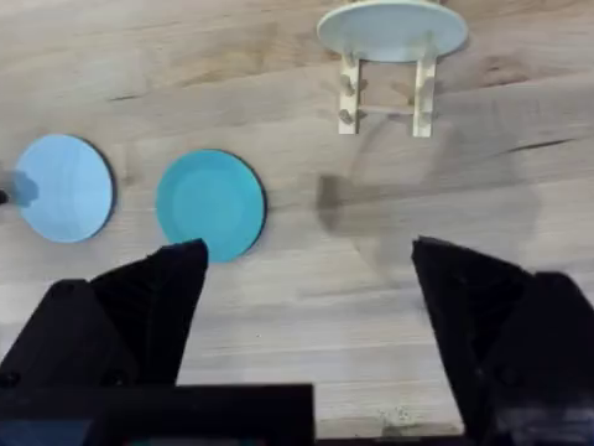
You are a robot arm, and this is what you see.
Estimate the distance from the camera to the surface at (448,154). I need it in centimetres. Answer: The surface at (448,154) sits 41.5 centimeters from the camera.
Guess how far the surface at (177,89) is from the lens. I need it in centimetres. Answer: The scene depth at the surface at (177,89) is 45.7 centimeters.
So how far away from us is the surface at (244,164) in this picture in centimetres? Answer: The photo places the surface at (244,164) at a depth of 44.8 centimeters.
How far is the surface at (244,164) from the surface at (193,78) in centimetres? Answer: The distance separating the surface at (244,164) and the surface at (193,78) is roughly 10.0 centimeters.
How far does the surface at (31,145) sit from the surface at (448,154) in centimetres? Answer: As the crow flies, the surface at (448,154) to the surface at (31,145) is 43.5 centimeters.
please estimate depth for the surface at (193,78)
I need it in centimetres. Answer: The scene depth at the surface at (193,78) is 45.3 centimeters.
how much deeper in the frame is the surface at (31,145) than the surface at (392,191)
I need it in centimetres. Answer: Seen from the camera, the surface at (31,145) lies further off than the surface at (392,191) by about 6.5 centimeters.
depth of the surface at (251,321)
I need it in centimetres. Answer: In this image, the depth of the surface at (251,321) is roughly 47.8 centimeters.
